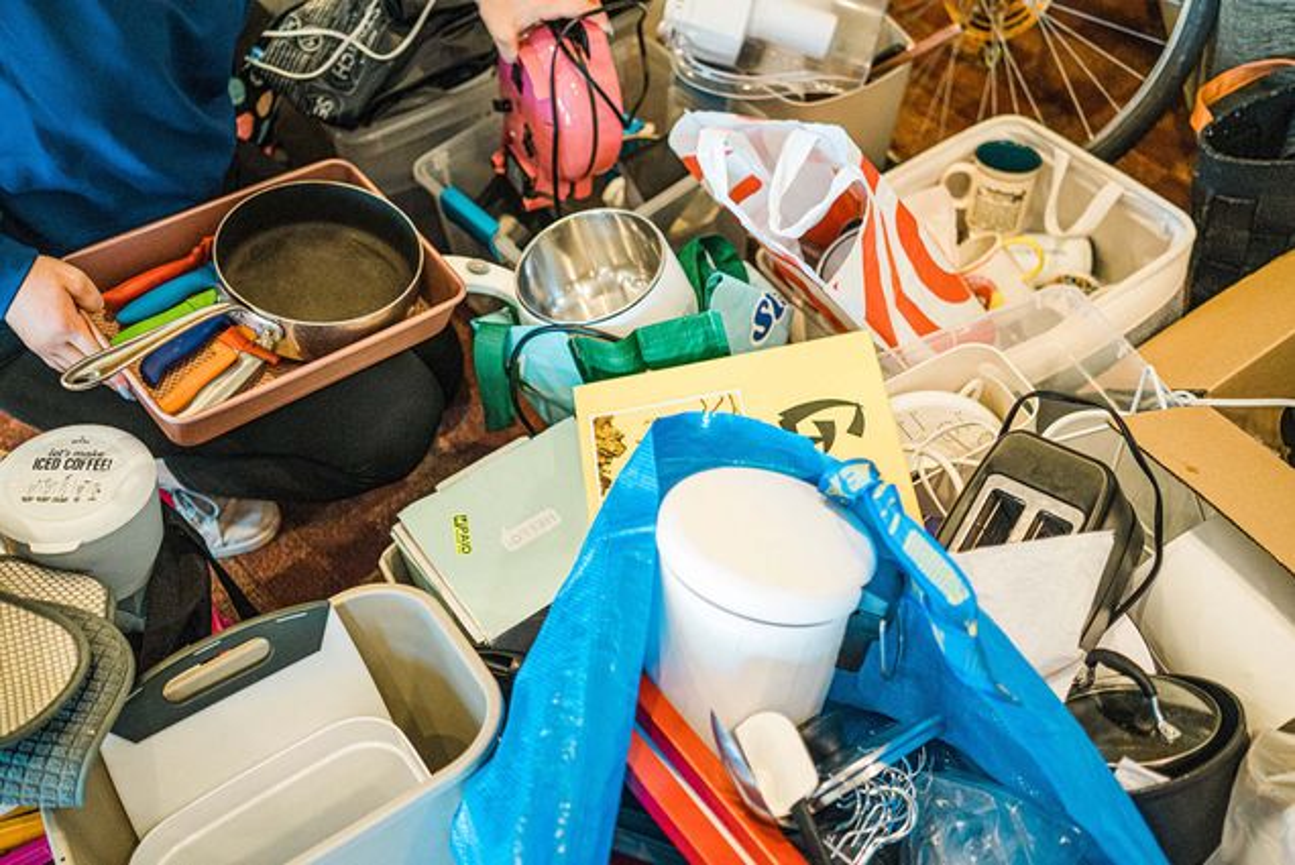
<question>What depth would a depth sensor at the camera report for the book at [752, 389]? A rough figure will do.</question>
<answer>Approx. 1.4 m</answer>
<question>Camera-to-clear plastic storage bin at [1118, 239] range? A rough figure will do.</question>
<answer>Approx. 1.7 m</answer>
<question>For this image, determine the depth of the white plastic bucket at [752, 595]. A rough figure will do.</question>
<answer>Approx. 1.1 m</answer>
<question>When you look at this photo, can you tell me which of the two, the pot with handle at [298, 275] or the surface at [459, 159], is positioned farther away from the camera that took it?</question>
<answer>The surface at [459, 159]</answer>
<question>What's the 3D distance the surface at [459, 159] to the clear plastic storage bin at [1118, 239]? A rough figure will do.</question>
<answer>Approx. 0.7 m</answer>
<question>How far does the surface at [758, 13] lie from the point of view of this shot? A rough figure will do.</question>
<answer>Approx. 1.8 m</answer>
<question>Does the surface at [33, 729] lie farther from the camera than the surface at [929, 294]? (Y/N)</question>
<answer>N</answer>
